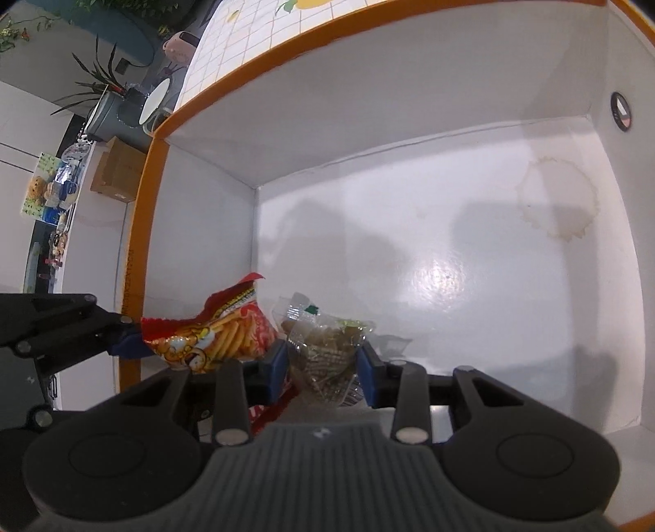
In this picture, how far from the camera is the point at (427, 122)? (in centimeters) Roughly 18.5 cm.
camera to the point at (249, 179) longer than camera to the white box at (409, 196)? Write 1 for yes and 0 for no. 1
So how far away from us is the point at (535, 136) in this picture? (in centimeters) 15.3 cm, roughly.
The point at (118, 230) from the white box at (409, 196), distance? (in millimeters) Approximately 1605 mm.
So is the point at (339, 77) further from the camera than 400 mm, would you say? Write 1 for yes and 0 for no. 0
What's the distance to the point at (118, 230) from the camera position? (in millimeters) 1330 mm.
